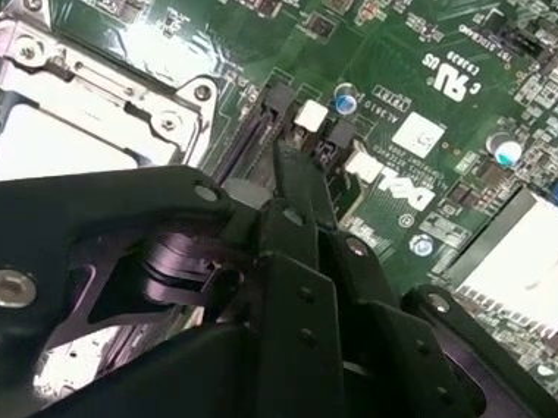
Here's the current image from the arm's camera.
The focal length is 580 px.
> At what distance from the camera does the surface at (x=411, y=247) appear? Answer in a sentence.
The surface at (x=411, y=247) sits about 209 mm away.
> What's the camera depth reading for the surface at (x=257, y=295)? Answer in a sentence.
The camera is 96 mm from the surface at (x=257, y=295).
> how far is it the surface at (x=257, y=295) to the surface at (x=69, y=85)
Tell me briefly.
approx 109 mm
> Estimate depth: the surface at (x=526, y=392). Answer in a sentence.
The depth is 109 mm.
